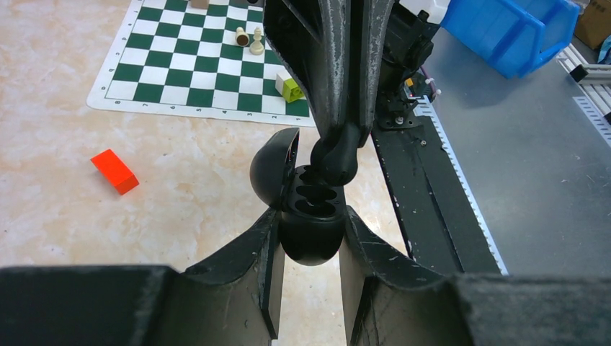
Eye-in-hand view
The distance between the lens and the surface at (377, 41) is 4.2 inches.
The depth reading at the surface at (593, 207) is 19.5 inches.
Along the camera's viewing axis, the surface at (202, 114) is 18.0 inches out.
